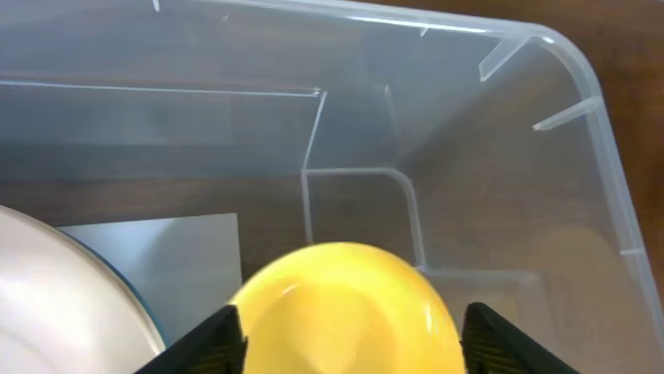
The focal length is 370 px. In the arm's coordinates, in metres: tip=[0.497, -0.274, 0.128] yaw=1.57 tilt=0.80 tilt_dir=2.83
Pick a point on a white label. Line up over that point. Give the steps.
White label: at (161, 260)
Spot straight below the gripper: (286, 313)
Gap right in the picture ≈ -0.069 m
Gap up in the picture ≈ 0.026 m
Picture right, in the arm's axes = (cos(yaw), sin(yaw)) = (cos(1.57), sin(1.57)) = (0.001, 1.000)
Picture up, in the arm's axes = (-sin(yaw), cos(yaw)) = (-1.000, 0.001)
Move = gap right × picture right + gap up × picture up = -0.069 × (0.001, 1.000) + 0.026 × (-1.000, 0.001) = (-0.026, -0.069) m
Goal = tip + move = (0.497, -0.274) + (-0.026, -0.069) = (0.471, -0.343) m
Length of the move = √((-0.026)² + (-0.069)²) = 0.074 m
Lined up already (within 0.02 m)? 0.074 ≥ 0.02, so no
